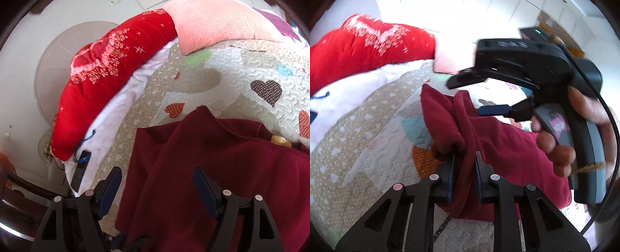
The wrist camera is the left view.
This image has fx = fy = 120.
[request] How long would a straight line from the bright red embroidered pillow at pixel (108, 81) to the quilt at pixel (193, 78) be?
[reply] Approximately 27.9 cm
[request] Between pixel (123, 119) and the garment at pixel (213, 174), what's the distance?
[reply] Approximately 28.7 cm
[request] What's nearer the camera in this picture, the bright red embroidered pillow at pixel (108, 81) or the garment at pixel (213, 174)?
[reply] The garment
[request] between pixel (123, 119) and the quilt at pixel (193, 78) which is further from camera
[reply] Pixel (123, 119)
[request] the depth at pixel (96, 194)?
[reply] Approximately 6.9 cm
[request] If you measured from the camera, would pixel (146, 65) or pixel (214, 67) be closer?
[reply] Pixel (214, 67)
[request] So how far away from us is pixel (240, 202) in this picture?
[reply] Approximately 6.0 cm
